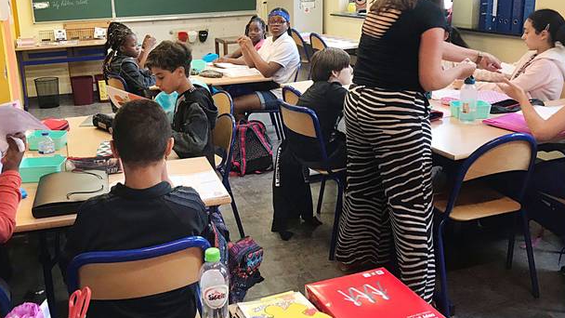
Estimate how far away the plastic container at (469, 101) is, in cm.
274.2
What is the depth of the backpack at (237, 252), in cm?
172.5
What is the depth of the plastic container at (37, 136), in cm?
260.7
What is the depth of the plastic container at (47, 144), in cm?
254.1
